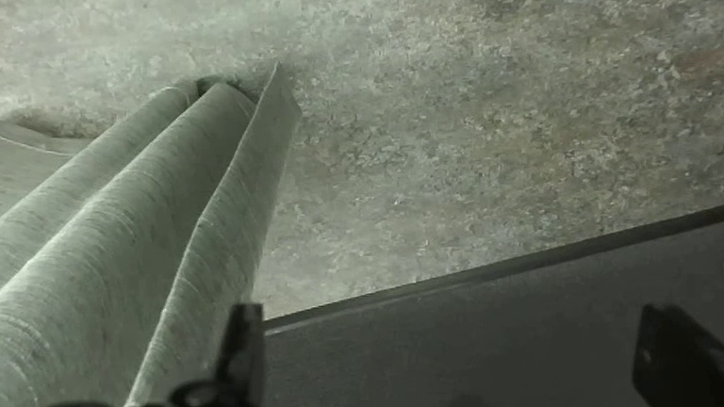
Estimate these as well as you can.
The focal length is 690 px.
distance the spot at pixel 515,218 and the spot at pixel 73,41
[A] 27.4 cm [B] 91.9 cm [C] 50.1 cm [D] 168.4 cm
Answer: B
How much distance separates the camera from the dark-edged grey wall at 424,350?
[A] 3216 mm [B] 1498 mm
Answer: B
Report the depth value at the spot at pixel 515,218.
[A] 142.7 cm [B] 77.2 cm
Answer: A
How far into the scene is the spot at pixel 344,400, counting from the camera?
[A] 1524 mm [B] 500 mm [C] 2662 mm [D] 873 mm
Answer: A
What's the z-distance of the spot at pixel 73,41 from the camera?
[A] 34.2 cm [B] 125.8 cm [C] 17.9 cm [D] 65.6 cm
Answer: B
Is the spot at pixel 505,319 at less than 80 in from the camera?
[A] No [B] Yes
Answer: B
